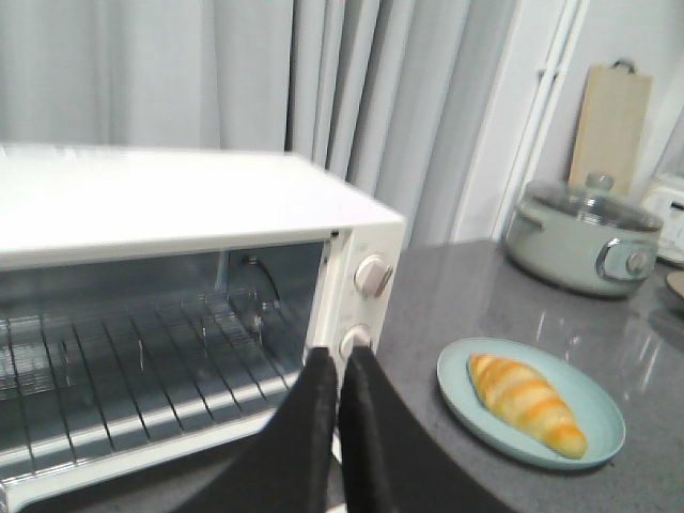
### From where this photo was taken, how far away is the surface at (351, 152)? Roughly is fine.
approx. 0.84 m

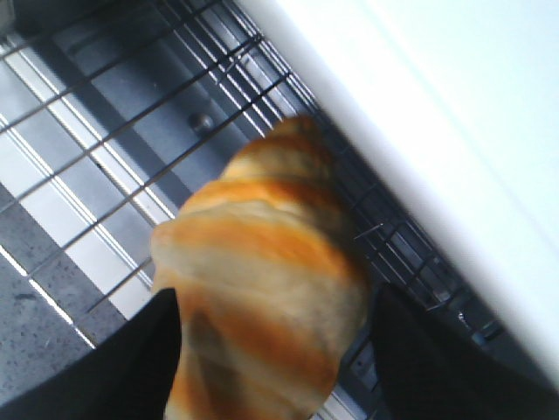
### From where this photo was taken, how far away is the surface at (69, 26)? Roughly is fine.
approx. 0.21 m

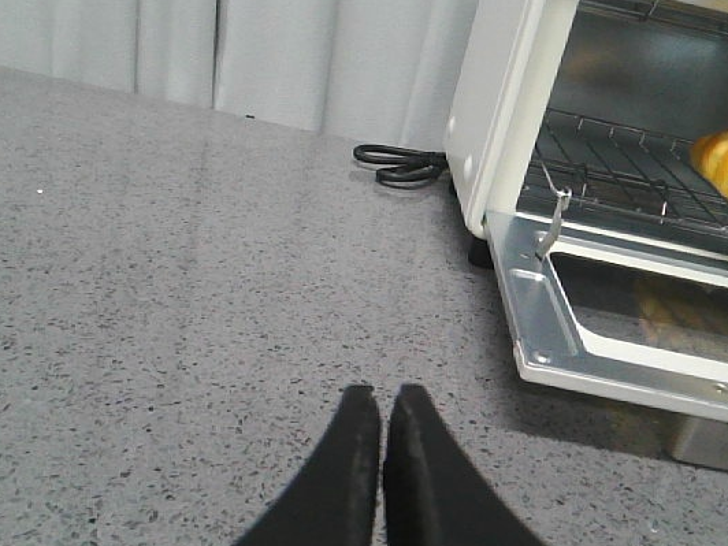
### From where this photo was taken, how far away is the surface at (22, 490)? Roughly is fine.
approx. 0.21 m

